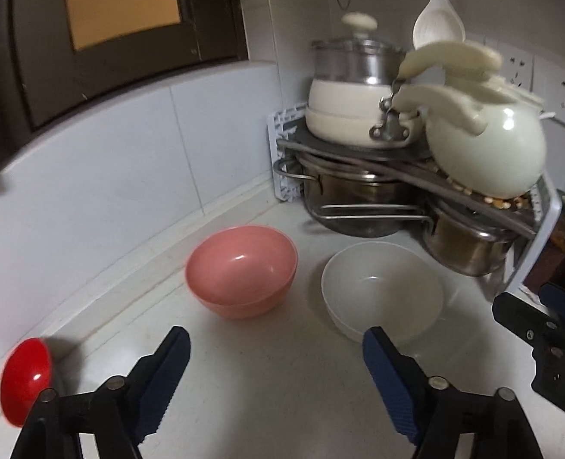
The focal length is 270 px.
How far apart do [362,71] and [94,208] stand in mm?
364

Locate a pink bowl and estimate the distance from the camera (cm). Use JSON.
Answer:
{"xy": [241, 271], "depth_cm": 33.0}

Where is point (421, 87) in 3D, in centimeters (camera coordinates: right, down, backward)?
(12.1, -12.8, -18.5)

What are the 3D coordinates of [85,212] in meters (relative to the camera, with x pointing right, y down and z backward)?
(-0.227, -0.027, -0.246)

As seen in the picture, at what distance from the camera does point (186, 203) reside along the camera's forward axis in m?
0.354

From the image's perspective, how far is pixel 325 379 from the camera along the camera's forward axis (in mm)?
224

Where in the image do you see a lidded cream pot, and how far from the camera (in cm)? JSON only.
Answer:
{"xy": [352, 95], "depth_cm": 28.9}

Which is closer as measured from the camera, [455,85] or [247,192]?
[455,85]

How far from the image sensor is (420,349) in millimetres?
234

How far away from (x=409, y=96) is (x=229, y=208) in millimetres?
295

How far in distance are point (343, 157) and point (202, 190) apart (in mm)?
199

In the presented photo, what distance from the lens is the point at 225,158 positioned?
374 millimetres

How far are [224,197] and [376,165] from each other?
22.6 cm

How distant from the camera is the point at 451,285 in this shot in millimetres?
296

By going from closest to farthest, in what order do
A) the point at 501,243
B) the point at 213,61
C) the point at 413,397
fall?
the point at 413,397
the point at 501,243
the point at 213,61

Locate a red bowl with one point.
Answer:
[26,380]

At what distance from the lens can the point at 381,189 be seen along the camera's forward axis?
32.7 centimetres

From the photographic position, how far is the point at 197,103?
0.305 metres

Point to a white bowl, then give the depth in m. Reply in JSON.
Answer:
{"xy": [382, 290], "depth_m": 0.295}

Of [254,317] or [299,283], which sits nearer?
[254,317]

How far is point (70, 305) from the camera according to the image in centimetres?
25.2
